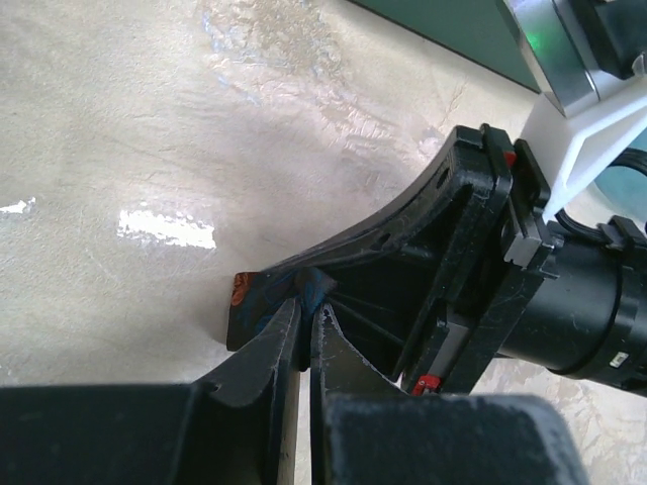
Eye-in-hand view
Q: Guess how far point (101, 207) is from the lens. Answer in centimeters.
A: 16.7 centimeters
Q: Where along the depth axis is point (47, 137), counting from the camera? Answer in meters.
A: 0.157 meters
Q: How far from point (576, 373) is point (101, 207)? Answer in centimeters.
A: 19.9 centimeters
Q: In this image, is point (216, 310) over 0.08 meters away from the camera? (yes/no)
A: yes
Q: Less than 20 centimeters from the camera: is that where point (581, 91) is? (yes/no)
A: yes
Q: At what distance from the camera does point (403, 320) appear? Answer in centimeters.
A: 16.4 centimeters
